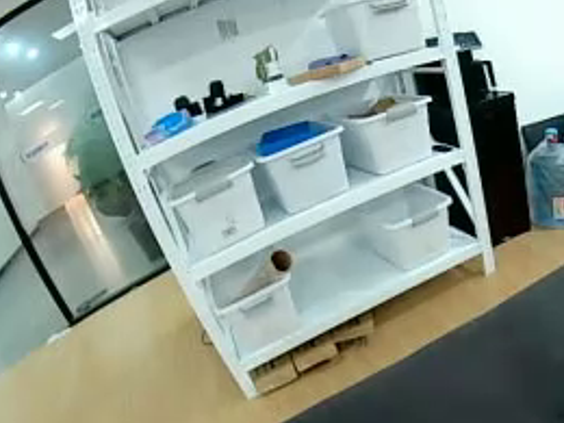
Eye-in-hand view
1. camera to the spot at pixel (x=504, y=74) distance pls
Roughly is fine.
Somewhere near 2.0 m.
2. What is the depth value of the spot at pixel (x=124, y=96)? Roughly is fine.
1.7 m, roughly.
3. Estimate the distance between the camera and the spot at pixel (x=554, y=241). Roughly is fine.
Maybe 1.8 m.
4. Distance of the spot at pixel (x=267, y=389) from the lens? Roughly is fine.
It's about 1.6 m away.
5. how far away is the spot at pixel (x=207, y=181) from the camera in this shot
Roughly is fine.
1.5 m or so.
6. Estimate depth: the spot at pixel (x=178, y=11). Roughly is fine.
That's 1.7 m.
